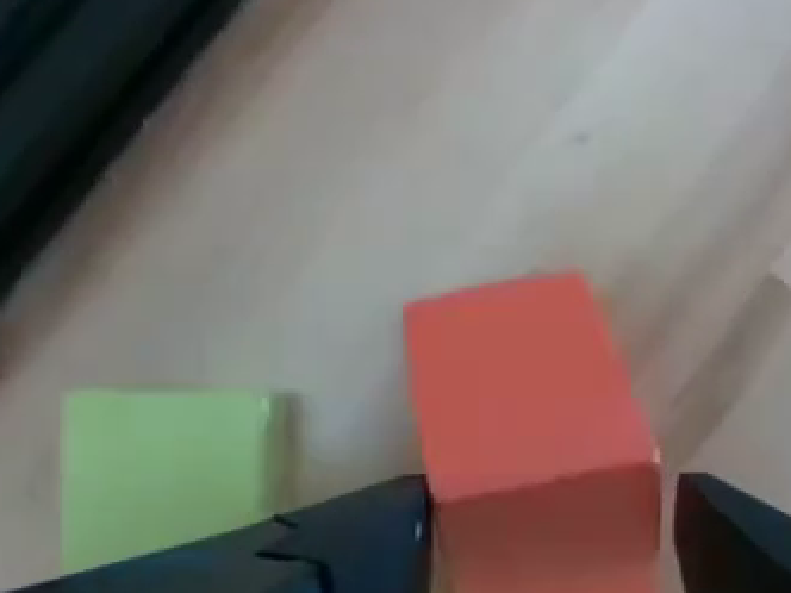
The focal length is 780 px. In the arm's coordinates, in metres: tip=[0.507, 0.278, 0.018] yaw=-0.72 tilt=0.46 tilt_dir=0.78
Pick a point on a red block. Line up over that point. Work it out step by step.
Red block: at (441, 513)
Where the gripper would land: (558, 512)
Offset right in the image ≈ -0.016 m
Offset up in the image ≈ 0.000 m
Image right, in the arm's axes = (cos(yaw), sin(yaw)) = (cos(-0.72), sin(-0.72)) = (0.752, -0.659)
Image up, in the arm's axes = (-sin(yaw), cos(yaw)) = (0.659, 0.752)
Move = offset right × image right + offset up × image up = -0.016 × (0.752, -0.659) + 0.000 × (0.659, 0.752) = (-0.012, 0.011) m
New position = tip + move = (0.507, 0.278) + (-0.012, 0.011) = (0.495, 0.289) m
Distance to move = √((-0.012)² + 0.011²) = 0.016 m
Lined up before moving (within 0.02 m)? 0.016 < 0.02, so yes
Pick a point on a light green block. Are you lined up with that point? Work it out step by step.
Light green block: at (170, 477)
Where the gripper would land: (558, 512)
Offset right in the image ≈ -0.053 m
Offset up in the image ≈ 0.004 m
Image right, in the arm's axes = (cos(yaw), sin(yaw)) = (cos(-0.72), sin(-0.72)) = (0.752, -0.659)
Image up, in the arm's axes = (-sin(yaw), cos(yaw)) = (0.659, 0.752)
Move = offset right × image right + offset up × image up = -0.053 × (0.752, -0.659) + 0.004 × (0.659, 0.752) = (-0.037, 0.038) m
New position = tip + move = (0.507, 0.278) + (-0.037, 0.038) = (0.470, 0.316) m
Distance to move = √((-0.037)² + 0.038²) = 0.053 m
Lined up (within 0.02 m)? 0.053 ≥ 0.02, so no
